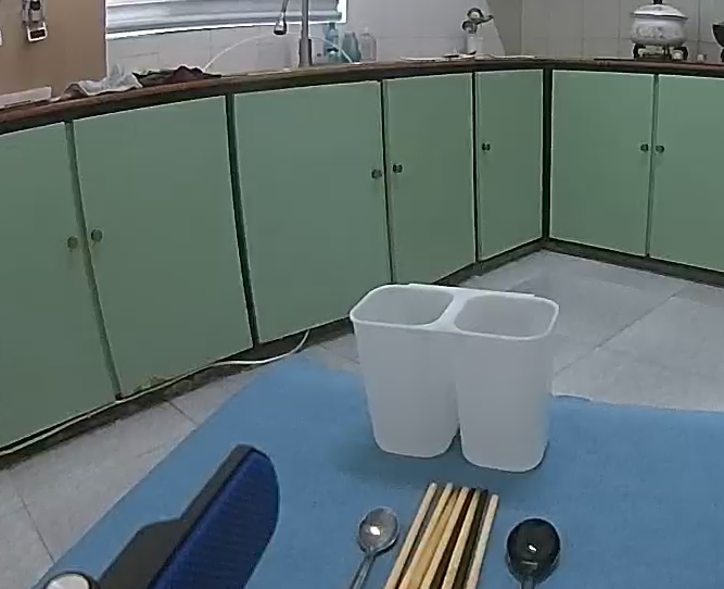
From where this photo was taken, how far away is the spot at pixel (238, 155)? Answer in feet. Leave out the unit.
5.5
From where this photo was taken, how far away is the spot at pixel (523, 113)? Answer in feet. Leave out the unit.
7.8
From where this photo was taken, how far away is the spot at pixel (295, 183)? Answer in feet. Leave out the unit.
6.0
